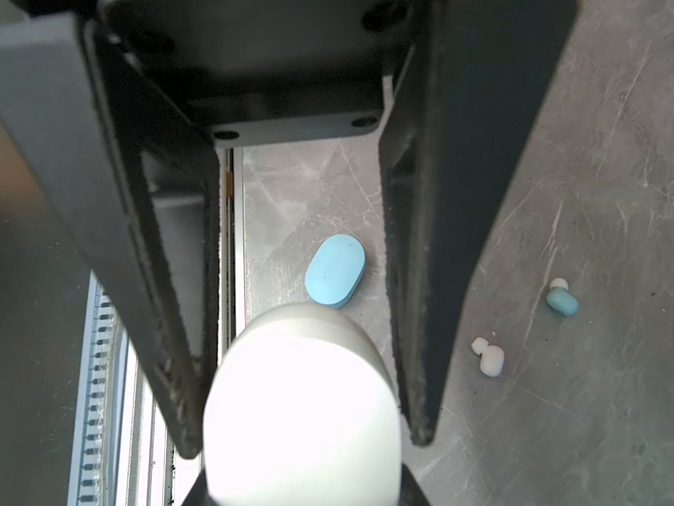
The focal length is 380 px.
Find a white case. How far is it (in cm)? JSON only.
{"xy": [300, 436], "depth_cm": 7.3}
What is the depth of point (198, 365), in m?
0.09
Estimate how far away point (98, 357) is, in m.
0.34
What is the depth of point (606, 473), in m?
0.26
